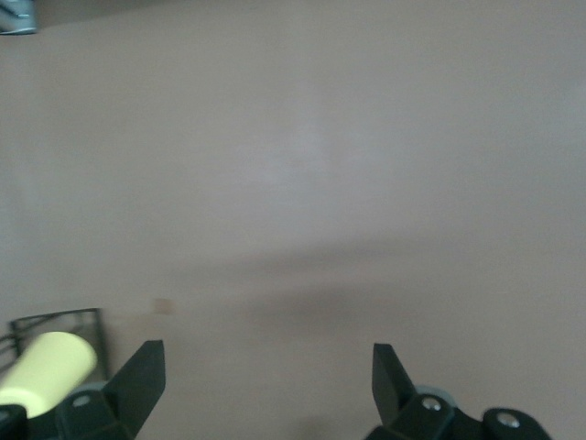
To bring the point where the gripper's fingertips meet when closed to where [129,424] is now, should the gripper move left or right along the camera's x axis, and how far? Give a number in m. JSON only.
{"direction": "left", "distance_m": 0.045}

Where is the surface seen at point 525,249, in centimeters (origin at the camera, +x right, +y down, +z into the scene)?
(32.2, 4.0, 49.3)

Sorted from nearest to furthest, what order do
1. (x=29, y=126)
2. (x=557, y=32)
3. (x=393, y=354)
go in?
(x=393, y=354), (x=557, y=32), (x=29, y=126)

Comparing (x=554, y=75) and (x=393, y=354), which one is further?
(x=554, y=75)

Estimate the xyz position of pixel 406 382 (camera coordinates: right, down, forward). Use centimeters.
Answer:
(3.7, 5.3, 11.6)

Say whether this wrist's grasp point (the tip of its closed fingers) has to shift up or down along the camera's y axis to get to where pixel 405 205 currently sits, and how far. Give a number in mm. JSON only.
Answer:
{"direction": "up", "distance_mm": 82}

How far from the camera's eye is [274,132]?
0.497m

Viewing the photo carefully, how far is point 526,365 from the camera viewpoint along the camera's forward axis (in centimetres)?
50.1

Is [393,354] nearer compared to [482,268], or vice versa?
[393,354]

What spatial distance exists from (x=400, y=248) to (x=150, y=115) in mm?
401

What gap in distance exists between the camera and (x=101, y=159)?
0.507 metres

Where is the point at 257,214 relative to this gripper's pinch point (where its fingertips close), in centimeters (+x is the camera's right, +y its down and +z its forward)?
(-4.2, -6.9, 34.0)

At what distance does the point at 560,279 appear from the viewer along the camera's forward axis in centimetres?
49.3

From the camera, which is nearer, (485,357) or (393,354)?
(393,354)

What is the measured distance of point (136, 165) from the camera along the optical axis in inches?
19.92

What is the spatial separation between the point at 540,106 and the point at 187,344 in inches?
23.64

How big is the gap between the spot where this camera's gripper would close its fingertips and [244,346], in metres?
0.378

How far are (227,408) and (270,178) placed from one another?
0.344 meters

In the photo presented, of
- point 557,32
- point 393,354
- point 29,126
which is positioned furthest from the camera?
point 29,126

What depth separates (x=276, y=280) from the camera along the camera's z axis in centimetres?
50.8

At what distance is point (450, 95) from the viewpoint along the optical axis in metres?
0.486

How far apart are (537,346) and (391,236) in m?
0.261

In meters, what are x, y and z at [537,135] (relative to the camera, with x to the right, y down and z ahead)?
(0.334, -0.119, 0.484)

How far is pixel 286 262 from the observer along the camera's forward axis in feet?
1.661

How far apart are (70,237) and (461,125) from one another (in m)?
0.583

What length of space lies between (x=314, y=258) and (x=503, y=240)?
0.266 meters

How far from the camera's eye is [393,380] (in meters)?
0.117
